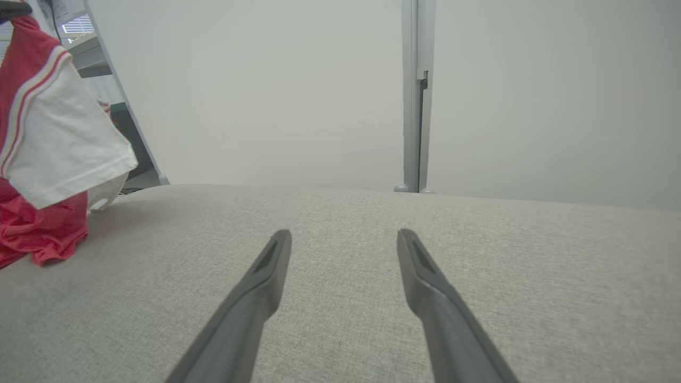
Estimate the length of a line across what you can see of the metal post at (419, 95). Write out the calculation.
Actual size ≈ 6.3 cm
Opposite edges: (403, 95), (431, 96)
Size in the image = sqrt((431 - 403)^2 + (96 - 95)^2) = 28 px
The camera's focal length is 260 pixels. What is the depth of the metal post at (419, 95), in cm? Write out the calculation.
Depth = focal length * actual size / size in the image = 260 * 6.3 / 28 = 58.5 cm
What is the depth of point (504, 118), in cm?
52.1
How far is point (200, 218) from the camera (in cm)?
35.4
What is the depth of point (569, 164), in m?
0.511
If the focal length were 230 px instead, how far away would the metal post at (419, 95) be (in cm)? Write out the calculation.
Depth = focal length * actual size / size in the image = 230 * 6.3 / 28 = 51.8 cm
